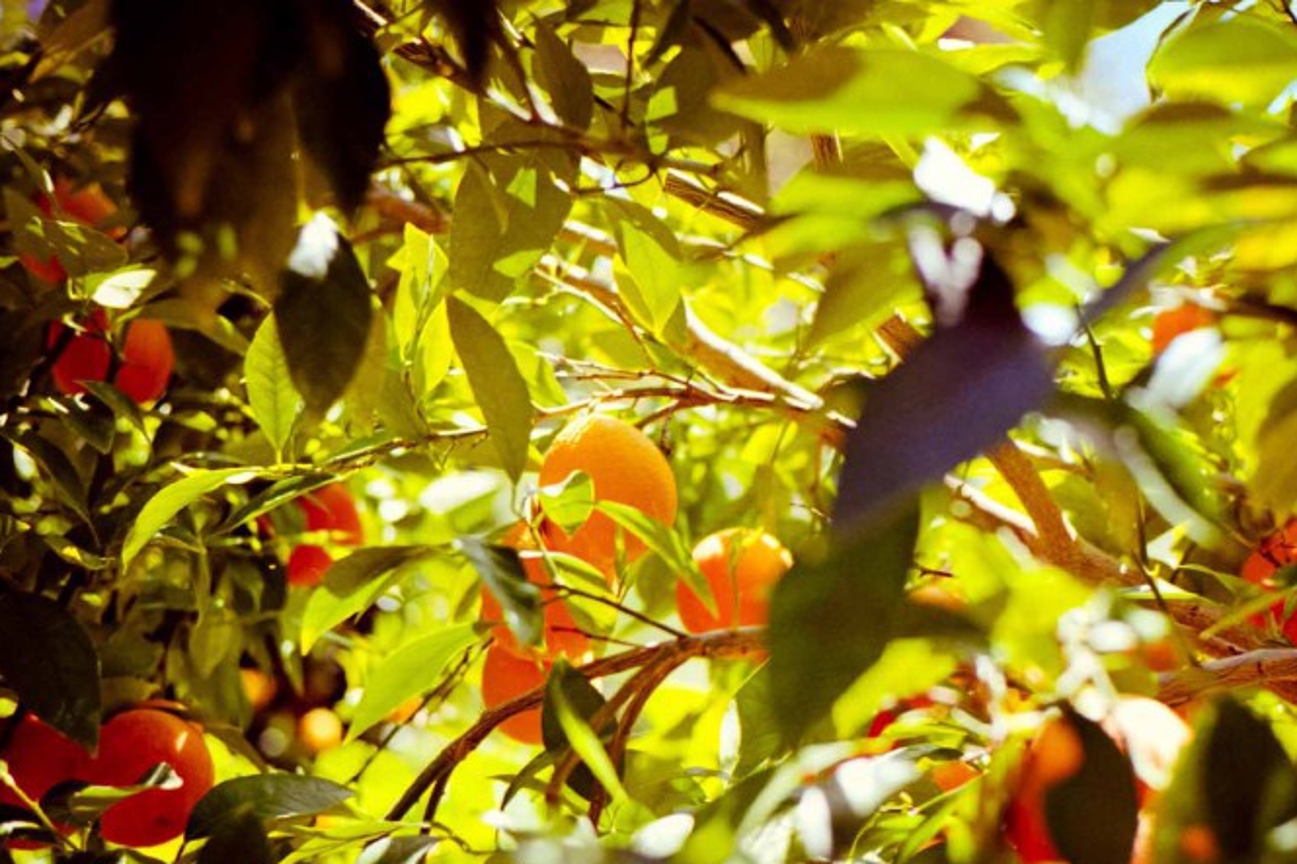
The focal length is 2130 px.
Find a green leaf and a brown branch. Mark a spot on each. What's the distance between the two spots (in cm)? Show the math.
Green leaf: pixel (864, 94), depth ≈ 64.8 cm
Brown branch: pixel (593, 671), depth ≈ 96.5 cm
Difference in the image plane ≈ 22.6 cm
Depth difference = 96.5 - 64.8 = 31.7 cm
Distance = √(difference in the image plane² + depth difference²) = √(22.6² + 31.7²) = 38.9 cm
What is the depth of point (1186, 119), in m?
0.660
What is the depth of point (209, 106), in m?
0.600
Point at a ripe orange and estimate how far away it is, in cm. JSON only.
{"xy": [611, 482], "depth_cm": 102.3}
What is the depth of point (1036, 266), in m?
0.676
